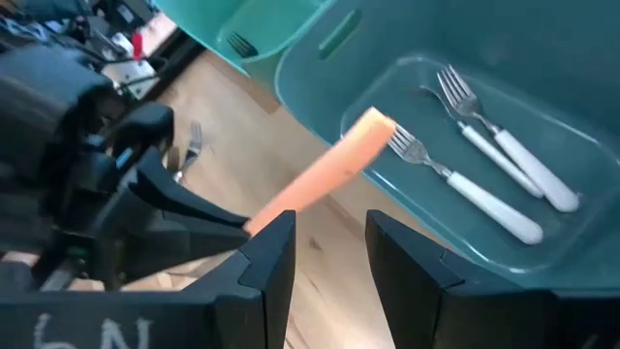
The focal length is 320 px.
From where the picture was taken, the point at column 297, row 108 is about twenty-eight centimetres away.
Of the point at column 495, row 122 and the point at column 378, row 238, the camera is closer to the point at column 378, row 238.
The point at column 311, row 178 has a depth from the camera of sixteen centimetres.
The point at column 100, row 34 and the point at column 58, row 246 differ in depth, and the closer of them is the point at column 58, row 246.
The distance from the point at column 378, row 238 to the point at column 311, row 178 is seven centimetres.
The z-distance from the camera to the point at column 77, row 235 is fifteen centimetres.
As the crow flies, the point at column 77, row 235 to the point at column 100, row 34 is fifty-eight centimetres.
